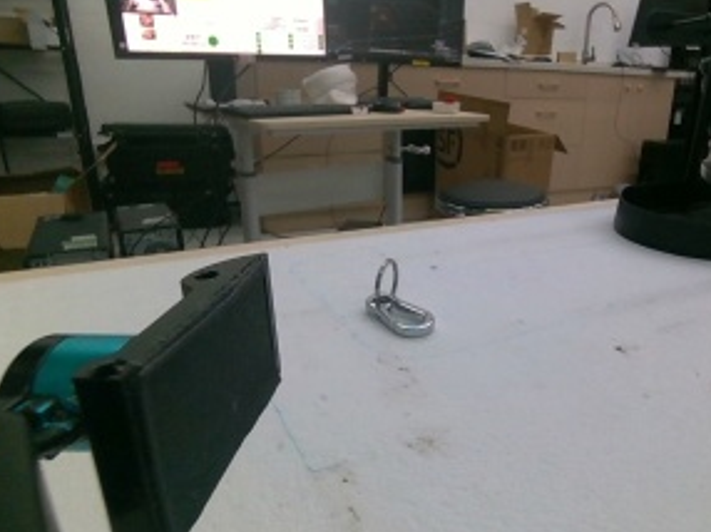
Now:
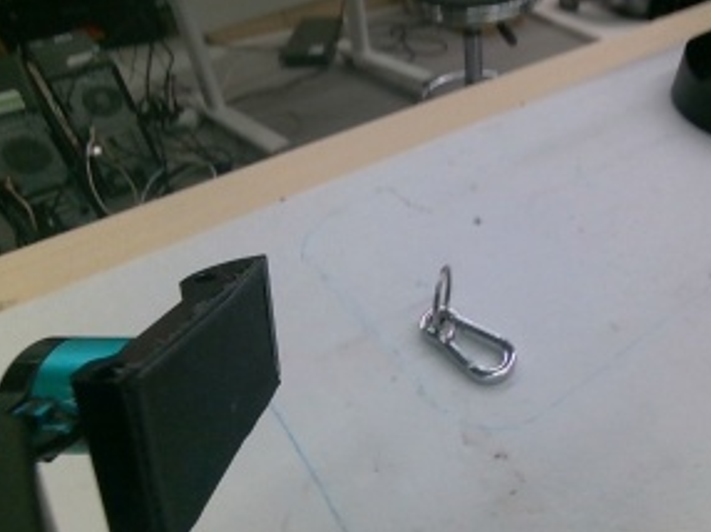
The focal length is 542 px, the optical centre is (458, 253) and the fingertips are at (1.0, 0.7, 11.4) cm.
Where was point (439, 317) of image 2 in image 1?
[381, 299]
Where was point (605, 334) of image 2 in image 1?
[512, 324]
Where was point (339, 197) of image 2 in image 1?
[330, 248]
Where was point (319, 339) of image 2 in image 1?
[287, 307]
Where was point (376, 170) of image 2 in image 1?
[364, 239]
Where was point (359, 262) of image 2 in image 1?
[332, 276]
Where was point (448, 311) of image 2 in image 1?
[389, 297]
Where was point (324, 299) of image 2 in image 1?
[298, 290]
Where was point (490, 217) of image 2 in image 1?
[445, 266]
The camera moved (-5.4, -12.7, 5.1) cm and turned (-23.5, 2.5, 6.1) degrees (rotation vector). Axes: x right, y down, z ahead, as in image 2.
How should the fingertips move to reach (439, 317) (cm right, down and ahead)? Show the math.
Same point in image 1: (381, 299)
Lens distortion: small
With the camera's turn undone = (381, 299) rotated by (23.5, -2.5, -6.1) degrees = (345, 80)
Disparity in y = 80 − 317 = -237 px
Pixels from centre = 80 − 253 = -173 px
Depth = (focal length × move down − pixels from centre × move ahead) ÷ disparity = (542 × (-12.7) − (-173) × 5.1) ÷ (-237) = (-6883.4 − (-882.3)) ÷ (-237) = -6001.1 ÷ (-237) = 25.3 cm
Right of the camera = (x − centre x) × depth ÷ focal length = (439 − 458) × 25.3 ÷ 542 = -0.9 cm
Down from the camera = (y − centre y) × depth ÷ focal length = (317 − 253) × 25.3 ÷ 542 = 3.0 cm
From the fingertips = (right, down, depth) − fingertips = (-0.9, 3.0, 25.3) − (1.0, 0.7, 11.4) = (-1.9, 2.3, 13.9) cm
Between the fingers? no
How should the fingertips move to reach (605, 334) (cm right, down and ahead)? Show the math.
Same point in image 1: (512, 324)
Lens distortion: small
With the camera's turn undone = (512, 324) rotated by (23.5, -2.5, -6.1) degrees = (485, 93)
Disparity in y = 93 − 334 = -241 px
Pixels from centre = 93 − 253 = -160 px
Depth = (focal length × move down − pixels from centre × move ahead) ÷ disparity = (542 × (-12.7) − (-160) × 5.1) ÷ (-241) = (-6883.4 − (-816)) ÷ (-241) = -6067.4 ÷ (-241) = 25.2 cm
Right of the camera = (x − centre x) × depth ÷ focal length = (605 − 458) × 25.2 ÷ 542 = 6.8 cm
Down from the camera = (y − centre y) × depth ÷ focal length = (334 − 253) × 25.2 ÷ 542 = 3.8 cm
From the fingertips = (right, down, depth) − fingertips = (6.8, 3.8, 25.2) − (1.0, 0.7, 11.4) = (5.8, 3.1, 13.8) cm
Between the fingers? no
